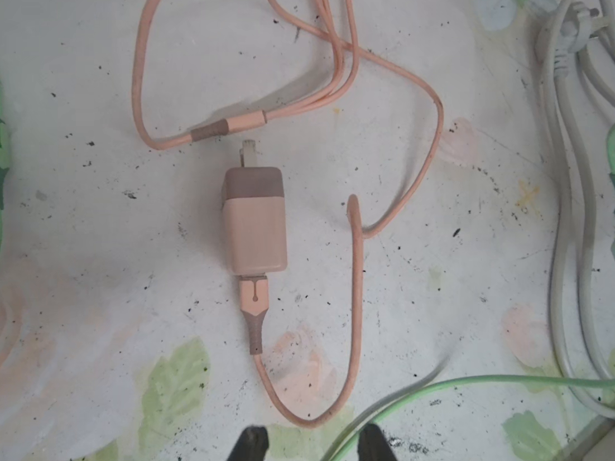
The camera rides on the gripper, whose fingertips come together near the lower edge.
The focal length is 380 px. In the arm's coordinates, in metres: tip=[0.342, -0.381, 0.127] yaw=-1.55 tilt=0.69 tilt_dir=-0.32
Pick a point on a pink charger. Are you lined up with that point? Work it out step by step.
Pink charger: at (257, 226)
Spot straight below the gripper: (252, 376)
Error right in the image ≈ -0.005 m
Error up in the image ≈ 0.067 m
Image right, in the arm's axes = (cos(yaw), sin(yaw)) = (cos(-1.55), sin(-1.55)) = (0.021, -1.000)
Image up, in the arm's axes = (-sin(yaw), cos(yaw)) = (1.000, 0.021)
Move = error right * image right + error up * image up = -0.005 * (0.021, -1.000) + 0.067 * (1.000, 0.021) = (0.067, 0.006) m
Goal = tip + move = (0.342, -0.381) + (0.067, 0.006) = (0.409, -0.375) m
Distance to move = sqrt(0.067^2 + 0.006^2) = 0.067 m
Lined up (within 0.02 m)? 0.067 >= 0.02, so no
